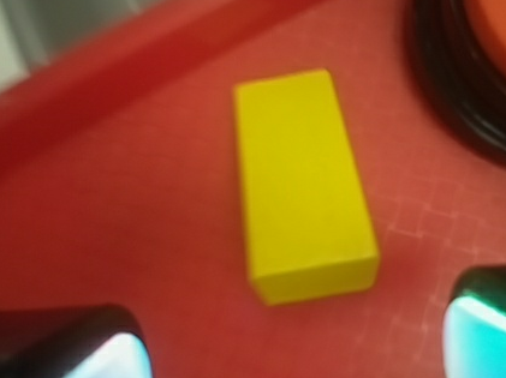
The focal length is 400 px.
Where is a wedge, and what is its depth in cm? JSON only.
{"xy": [302, 187], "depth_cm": 9.7}
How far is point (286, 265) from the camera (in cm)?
8.9
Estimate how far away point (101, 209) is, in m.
0.12
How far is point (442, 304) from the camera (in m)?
0.11
